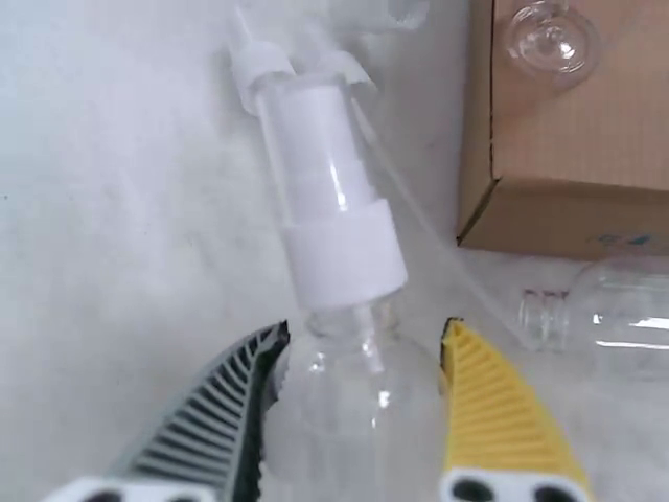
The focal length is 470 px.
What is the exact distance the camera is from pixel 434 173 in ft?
0.619

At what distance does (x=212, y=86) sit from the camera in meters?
0.210

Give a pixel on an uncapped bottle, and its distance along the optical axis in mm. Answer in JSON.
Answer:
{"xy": [612, 315], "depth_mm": 166}

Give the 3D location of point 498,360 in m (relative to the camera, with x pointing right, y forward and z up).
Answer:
(0.046, 0.134, -0.030)

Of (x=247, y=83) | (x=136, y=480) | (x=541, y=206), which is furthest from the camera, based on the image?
(x=247, y=83)

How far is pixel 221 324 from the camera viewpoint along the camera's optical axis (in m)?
0.176

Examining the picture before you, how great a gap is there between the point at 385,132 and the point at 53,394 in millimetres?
162

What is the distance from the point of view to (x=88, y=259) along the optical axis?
18.8cm

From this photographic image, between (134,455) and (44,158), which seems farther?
(44,158)

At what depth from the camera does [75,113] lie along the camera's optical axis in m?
0.210

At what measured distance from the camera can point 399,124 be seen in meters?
0.197

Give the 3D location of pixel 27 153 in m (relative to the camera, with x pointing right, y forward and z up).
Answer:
(-0.134, 0.205, 0.043)

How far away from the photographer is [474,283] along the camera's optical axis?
0.173 m

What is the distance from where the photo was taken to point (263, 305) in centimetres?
17.7

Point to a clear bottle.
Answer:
(355, 429)

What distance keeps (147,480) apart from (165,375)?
8.0cm

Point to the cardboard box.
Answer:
(564,157)

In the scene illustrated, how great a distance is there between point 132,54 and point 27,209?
8.4cm

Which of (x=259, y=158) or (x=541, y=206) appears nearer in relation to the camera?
(x=541, y=206)

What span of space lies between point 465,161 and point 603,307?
0.071m
